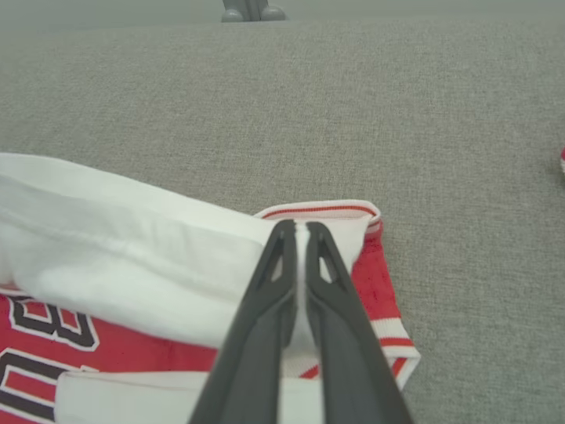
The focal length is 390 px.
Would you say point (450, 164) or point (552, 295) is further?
point (450, 164)

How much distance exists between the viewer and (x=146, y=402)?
0.15m

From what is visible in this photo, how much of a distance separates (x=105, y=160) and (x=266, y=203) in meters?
0.12

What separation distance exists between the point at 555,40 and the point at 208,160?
26.7 centimetres

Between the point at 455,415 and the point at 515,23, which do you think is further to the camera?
the point at 515,23

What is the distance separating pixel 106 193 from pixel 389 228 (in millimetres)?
132

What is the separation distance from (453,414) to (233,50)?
290 mm

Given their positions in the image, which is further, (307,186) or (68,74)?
(68,74)

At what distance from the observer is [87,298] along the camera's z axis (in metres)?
0.12

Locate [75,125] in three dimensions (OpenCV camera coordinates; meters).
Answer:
(-0.152, -0.063, 0.282)

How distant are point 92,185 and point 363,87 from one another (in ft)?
0.65

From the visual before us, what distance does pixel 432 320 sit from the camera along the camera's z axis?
16.9 cm

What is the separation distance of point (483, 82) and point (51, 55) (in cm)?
38.2

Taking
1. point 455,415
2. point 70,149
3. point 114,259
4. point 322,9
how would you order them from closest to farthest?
point 114,259 → point 455,415 → point 70,149 → point 322,9

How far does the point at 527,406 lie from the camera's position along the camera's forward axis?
0.15m

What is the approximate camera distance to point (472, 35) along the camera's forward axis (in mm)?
292

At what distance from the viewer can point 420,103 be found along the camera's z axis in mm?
244

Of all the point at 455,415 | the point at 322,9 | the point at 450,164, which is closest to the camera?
the point at 455,415

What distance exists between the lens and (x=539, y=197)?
0.19m

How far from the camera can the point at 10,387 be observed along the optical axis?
0.591 feet

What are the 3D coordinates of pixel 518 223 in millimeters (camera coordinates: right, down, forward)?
(115, 6, 187)

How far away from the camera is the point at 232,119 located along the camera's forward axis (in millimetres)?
258

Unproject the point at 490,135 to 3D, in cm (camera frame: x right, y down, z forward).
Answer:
(12.0, -4.5, 22.2)
